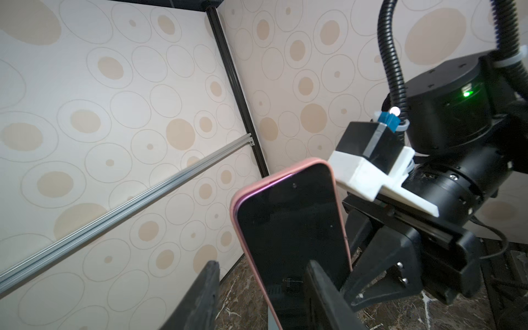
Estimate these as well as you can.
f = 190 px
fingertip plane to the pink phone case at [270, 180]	4 centimetres
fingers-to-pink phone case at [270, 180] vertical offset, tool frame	up 3 centimetres
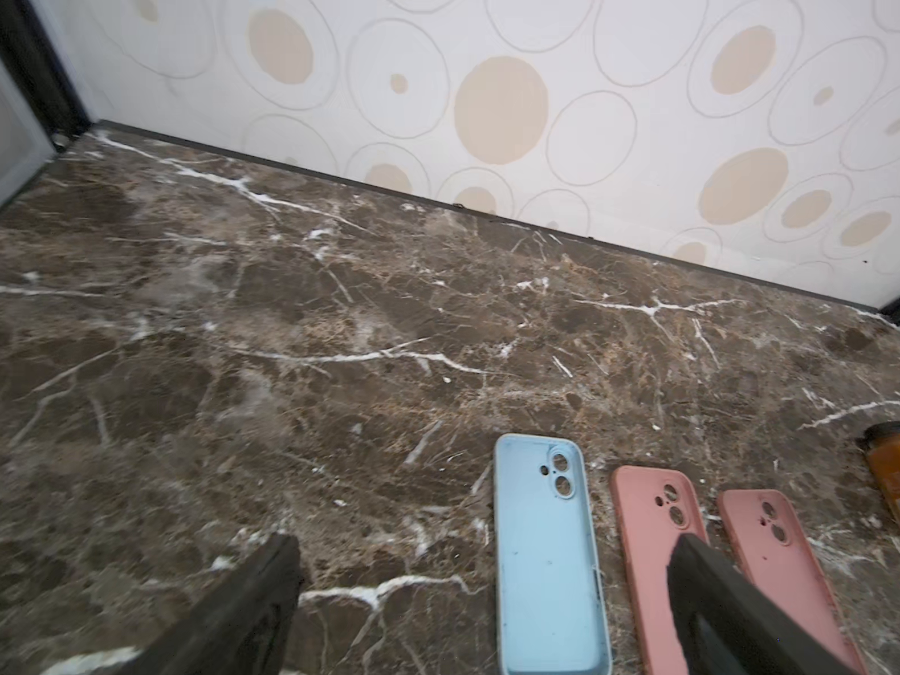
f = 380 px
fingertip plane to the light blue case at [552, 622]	9 centimetres
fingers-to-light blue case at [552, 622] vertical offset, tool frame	down 18 centimetres
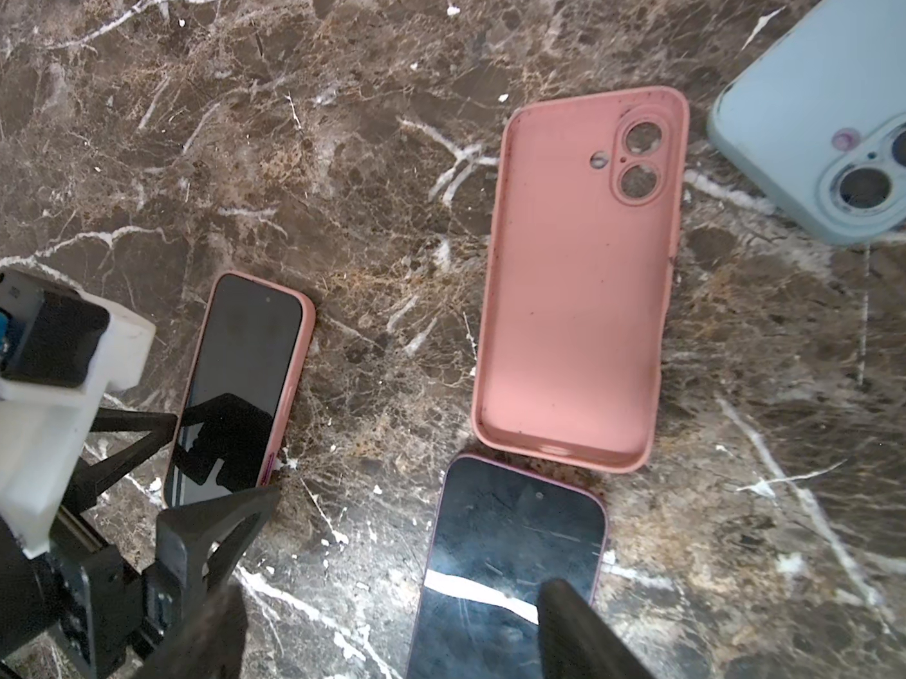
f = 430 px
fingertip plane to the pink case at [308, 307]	17 centimetres
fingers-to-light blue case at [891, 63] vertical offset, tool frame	up 11 centimetres
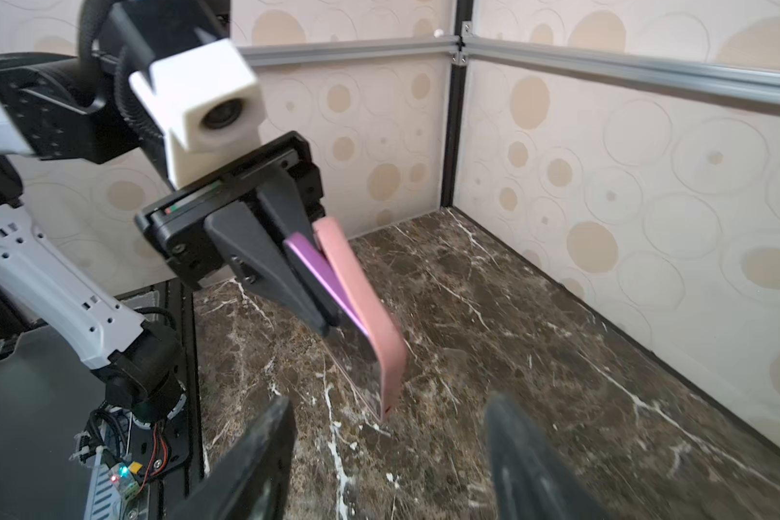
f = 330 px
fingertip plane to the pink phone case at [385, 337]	3 centimetres
